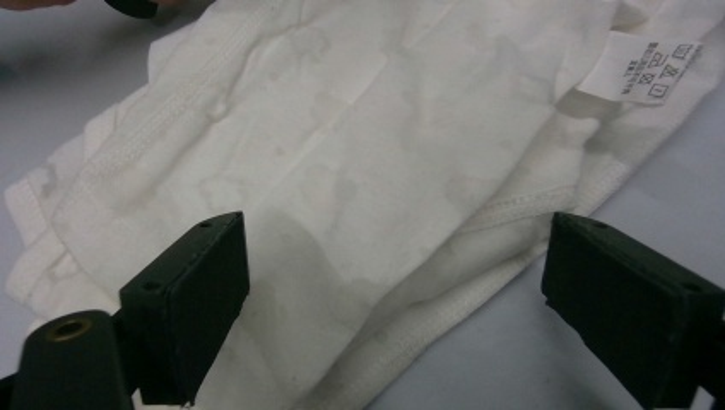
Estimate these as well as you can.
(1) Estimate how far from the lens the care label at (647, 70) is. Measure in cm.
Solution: 10.5
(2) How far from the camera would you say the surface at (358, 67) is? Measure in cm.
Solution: 13.2
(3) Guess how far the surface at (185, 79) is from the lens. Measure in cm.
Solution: 12.5
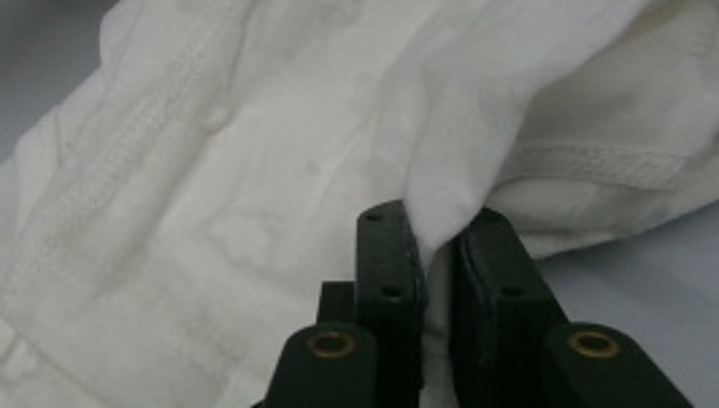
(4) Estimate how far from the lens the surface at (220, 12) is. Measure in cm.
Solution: 11.5
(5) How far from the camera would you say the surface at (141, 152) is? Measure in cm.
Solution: 10.5
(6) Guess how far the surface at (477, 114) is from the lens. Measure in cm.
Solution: 8.4
